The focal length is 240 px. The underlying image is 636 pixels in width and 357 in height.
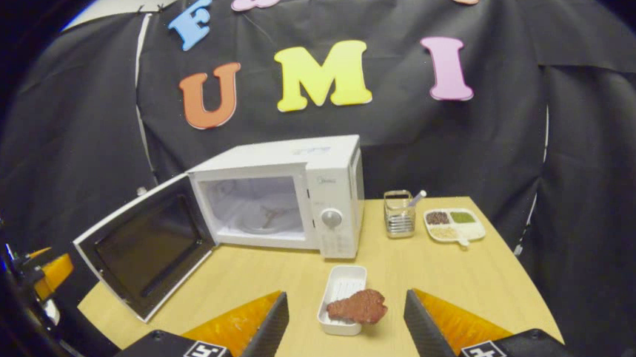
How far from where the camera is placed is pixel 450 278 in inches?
15.21

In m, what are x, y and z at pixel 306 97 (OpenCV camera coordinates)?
(-0.050, -0.350, 0.859)

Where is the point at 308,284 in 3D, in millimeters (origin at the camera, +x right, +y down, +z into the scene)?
(-24, 246, 442)

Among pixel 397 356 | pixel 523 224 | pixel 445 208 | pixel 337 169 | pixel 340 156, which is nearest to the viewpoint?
pixel 397 356

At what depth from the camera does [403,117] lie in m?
0.787

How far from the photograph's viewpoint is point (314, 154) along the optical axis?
53.0cm

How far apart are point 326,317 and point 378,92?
0.800 meters

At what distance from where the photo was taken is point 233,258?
0.555 meters

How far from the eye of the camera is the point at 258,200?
0.755 meters

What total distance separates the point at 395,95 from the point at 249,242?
72.5cm

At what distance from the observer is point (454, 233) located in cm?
51.8

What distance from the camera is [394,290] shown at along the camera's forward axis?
1.280 ft

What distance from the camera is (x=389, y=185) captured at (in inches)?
34.41

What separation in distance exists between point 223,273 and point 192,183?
0.864ft

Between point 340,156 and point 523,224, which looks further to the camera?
point 523,224

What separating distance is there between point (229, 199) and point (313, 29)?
2.576 ft

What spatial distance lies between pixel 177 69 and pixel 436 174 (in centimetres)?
127.0

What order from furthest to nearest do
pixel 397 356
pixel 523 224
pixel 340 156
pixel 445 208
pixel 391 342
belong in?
1. pixel 523 224
2. pixel 445 208
3. pixel 340 156
4. pixel 391 342
5. pixel 397 356

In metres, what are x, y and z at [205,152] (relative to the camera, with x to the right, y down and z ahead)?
(-0.512, -0.144, 0.988)

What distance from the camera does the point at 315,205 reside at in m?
0.459

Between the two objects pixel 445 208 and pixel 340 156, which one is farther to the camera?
pixel 445 208

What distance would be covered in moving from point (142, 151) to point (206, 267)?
85.8cm

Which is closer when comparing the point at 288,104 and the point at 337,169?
the point at 337,169
